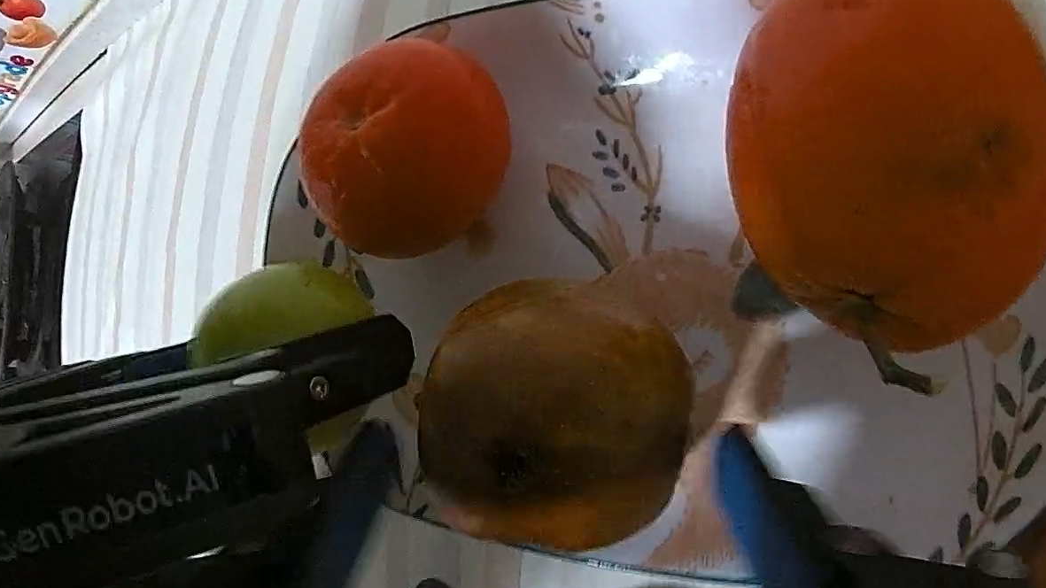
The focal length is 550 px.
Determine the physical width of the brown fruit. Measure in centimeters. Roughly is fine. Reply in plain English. It measures about 6 cm.
